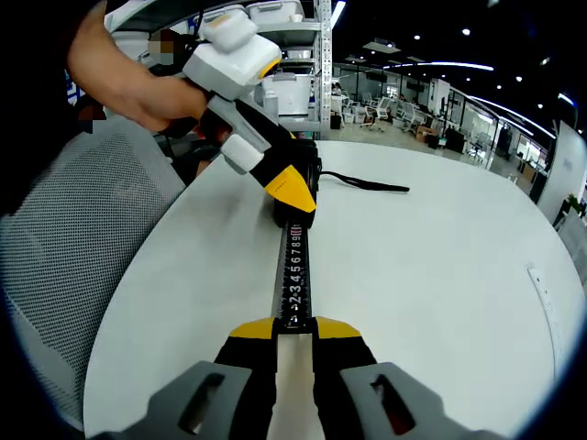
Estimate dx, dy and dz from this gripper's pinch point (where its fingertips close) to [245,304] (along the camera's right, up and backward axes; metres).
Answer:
(-0.047, -0.003, -0.024)

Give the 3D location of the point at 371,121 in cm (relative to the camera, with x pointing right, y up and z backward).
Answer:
(170.7, 242.8, -378.7)

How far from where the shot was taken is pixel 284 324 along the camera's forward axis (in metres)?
0.12

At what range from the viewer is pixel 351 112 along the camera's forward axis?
3.73 meters

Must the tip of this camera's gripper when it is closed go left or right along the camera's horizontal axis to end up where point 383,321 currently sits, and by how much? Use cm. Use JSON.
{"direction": "right", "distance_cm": 6.6}

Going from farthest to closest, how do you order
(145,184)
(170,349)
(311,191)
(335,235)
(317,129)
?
(317,129), (145,184), (335,235), (311,191), (170,349)

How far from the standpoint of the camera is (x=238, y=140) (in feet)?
0.45

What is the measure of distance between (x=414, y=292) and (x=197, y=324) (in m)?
0.19

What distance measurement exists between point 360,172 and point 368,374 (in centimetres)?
33.4

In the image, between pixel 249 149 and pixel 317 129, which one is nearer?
pixel 249 149

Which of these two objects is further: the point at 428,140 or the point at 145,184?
the point at 428,140

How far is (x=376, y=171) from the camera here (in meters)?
0.34

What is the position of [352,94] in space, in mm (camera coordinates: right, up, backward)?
(1609, 3811, -4522)

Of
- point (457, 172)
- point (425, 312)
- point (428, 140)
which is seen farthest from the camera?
point (428, 140)

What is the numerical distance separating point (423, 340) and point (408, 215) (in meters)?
0.17

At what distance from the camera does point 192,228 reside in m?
0.22

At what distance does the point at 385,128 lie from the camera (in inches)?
151.39

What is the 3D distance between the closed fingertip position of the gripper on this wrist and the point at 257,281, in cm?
5.9

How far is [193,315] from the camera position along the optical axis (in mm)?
137

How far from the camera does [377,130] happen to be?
12.008 ft

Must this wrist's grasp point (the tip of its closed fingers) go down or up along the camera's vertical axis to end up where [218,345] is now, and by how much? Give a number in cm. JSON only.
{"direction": "down", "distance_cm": 2.9}

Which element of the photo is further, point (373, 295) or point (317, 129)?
point (317, 129)

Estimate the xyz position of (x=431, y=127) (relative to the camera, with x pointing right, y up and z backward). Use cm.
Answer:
(313.9, 230.9, -330.4)

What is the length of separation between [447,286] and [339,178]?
0.731 feet

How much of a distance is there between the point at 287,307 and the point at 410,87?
653.1 cm

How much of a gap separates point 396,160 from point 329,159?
16.6 centimetres

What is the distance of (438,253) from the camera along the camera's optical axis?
0.603 ft
